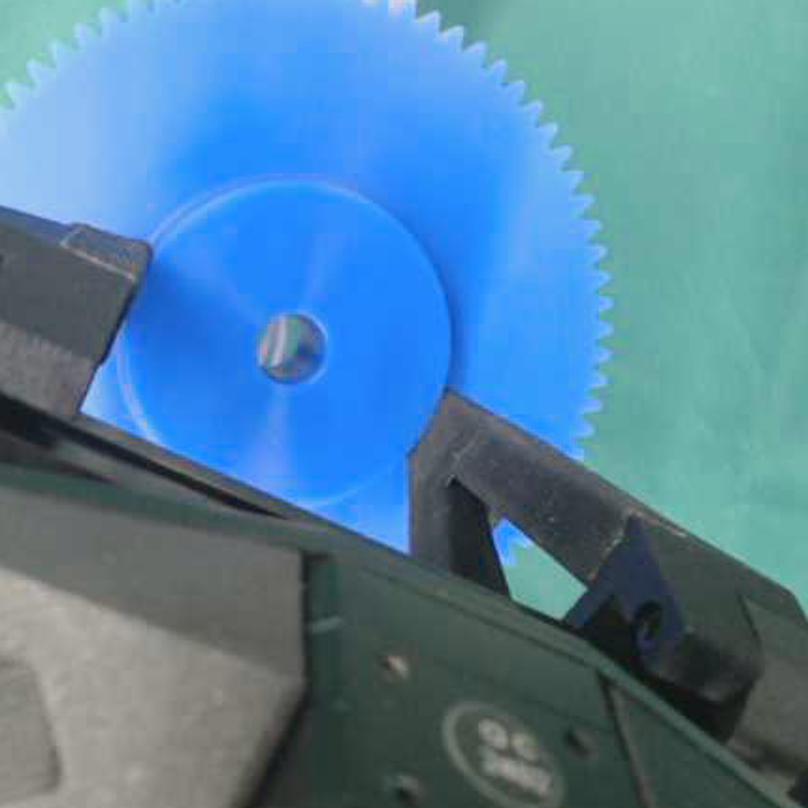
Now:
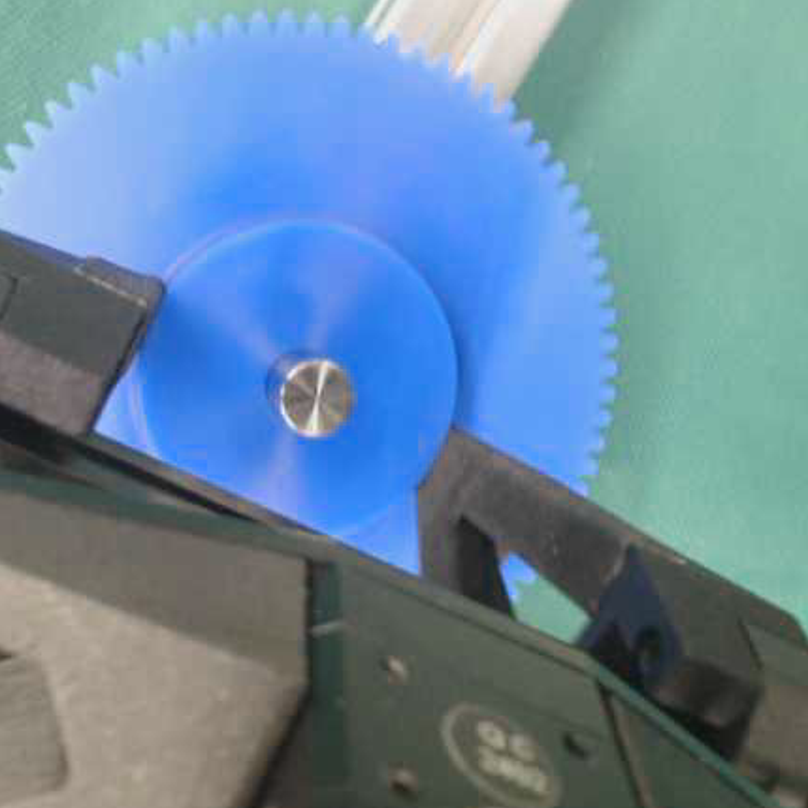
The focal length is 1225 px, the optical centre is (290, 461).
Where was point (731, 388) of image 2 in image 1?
[627, 358]
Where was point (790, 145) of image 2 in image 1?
[667, 142]
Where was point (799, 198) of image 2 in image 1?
[678, 188]
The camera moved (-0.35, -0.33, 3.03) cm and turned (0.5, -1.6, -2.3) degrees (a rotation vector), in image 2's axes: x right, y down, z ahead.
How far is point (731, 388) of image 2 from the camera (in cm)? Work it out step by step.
Match in image 1: (627, 358)
Lens distortion: small
Without the rotation = (627, 358) rotated by (-0.5, 1.6, 2.3) degrees = (668, 382)
Shift in x = 668 - 731 = -63 px
Pixels from centre = 668 - 290 = 378 px
Depth = (focal length · move right - pixels from centre · move ahead) / shift = (1225 · (-0.35) - 378 · 3.03) / (-63) = (-428.75 - 1145.34) / (-63) = -1574.09 / (-63) = 25.0 cm
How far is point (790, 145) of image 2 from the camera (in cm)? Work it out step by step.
Match in image 1: (667, 142)
Lens distortion: small
Without the rotation = (667, 142) rotated by (-0.5, 1.6, 2.3) degrees = (716, 167)
Shift in x = 716 - 790 = -74 px
Pixels from centre = 716 - 290 = 426 px
Depth = (focal length · move right - pixels from centre · move ahead) / shift = (1225 · (-0.35) - 426 · 3.03) / (-74) = (-428.75 - 1290.78) / (-74) = -1719.53 / (-74) = 23.2 cm
